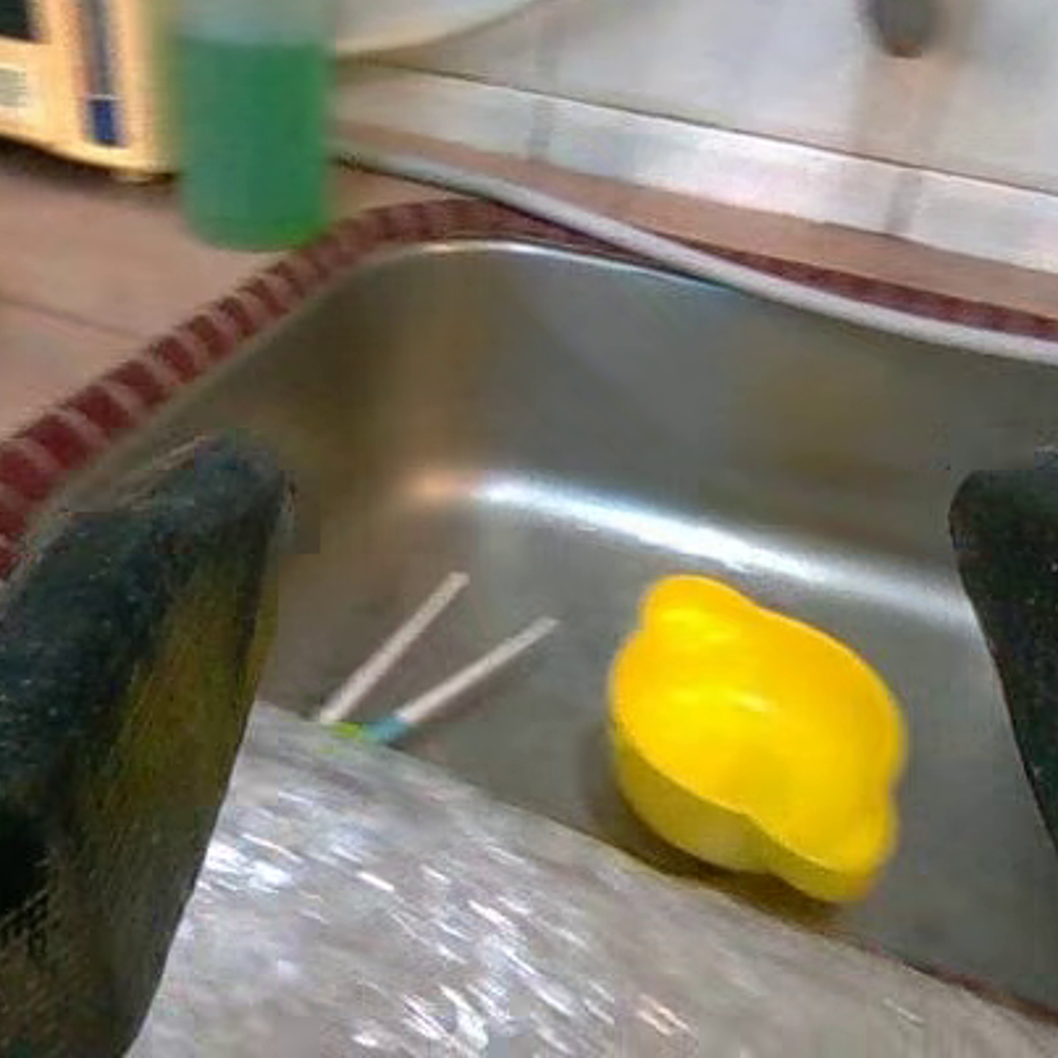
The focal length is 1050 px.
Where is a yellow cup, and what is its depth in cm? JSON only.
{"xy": [757, 731], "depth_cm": 39.3}
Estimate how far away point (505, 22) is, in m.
0.536
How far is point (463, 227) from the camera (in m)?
0.493
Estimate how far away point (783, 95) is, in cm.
51.4
